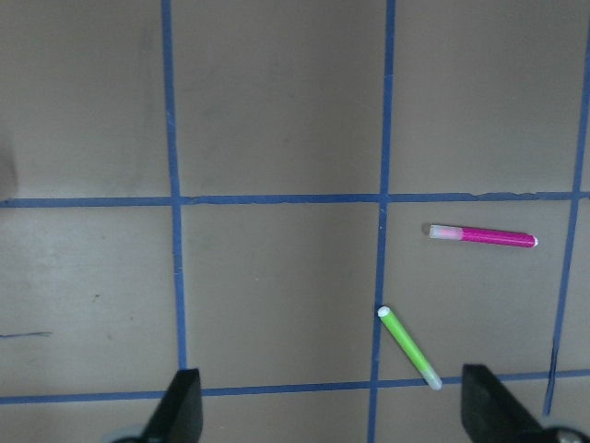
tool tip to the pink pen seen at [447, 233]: 389 mm
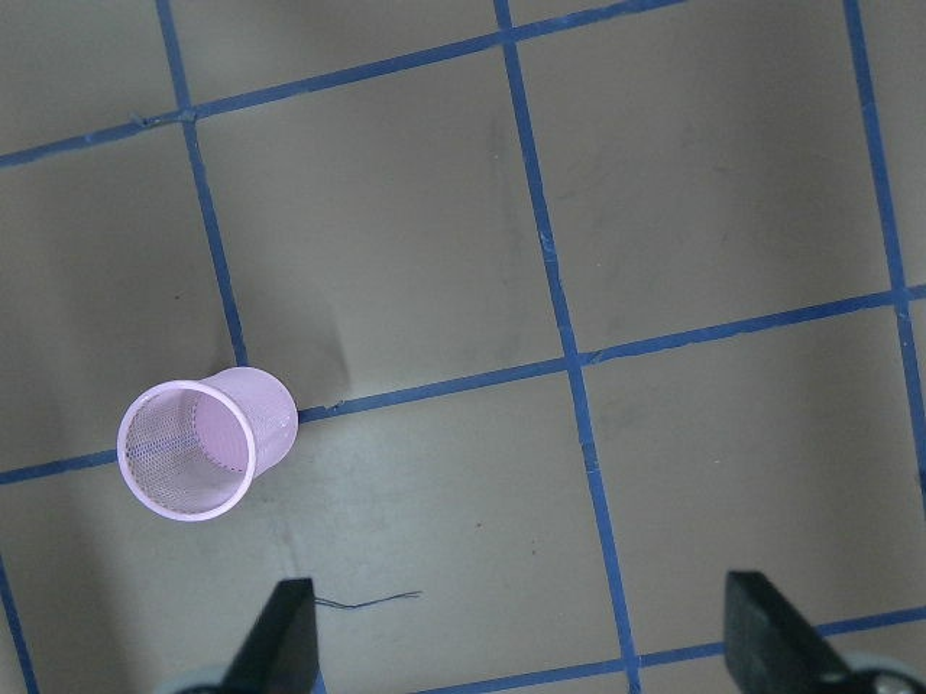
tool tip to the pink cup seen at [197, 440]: 414 mm
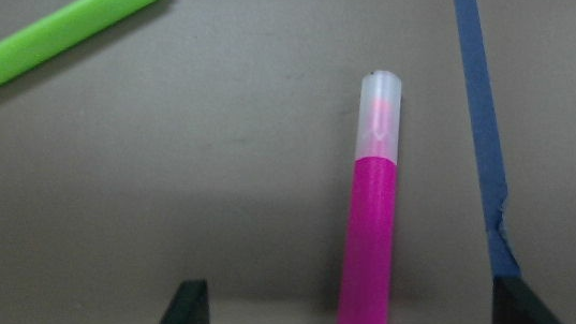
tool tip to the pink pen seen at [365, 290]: 6 mm
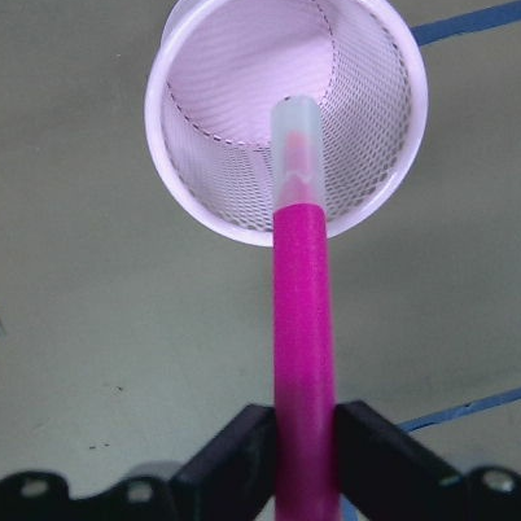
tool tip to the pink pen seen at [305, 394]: 21 mm
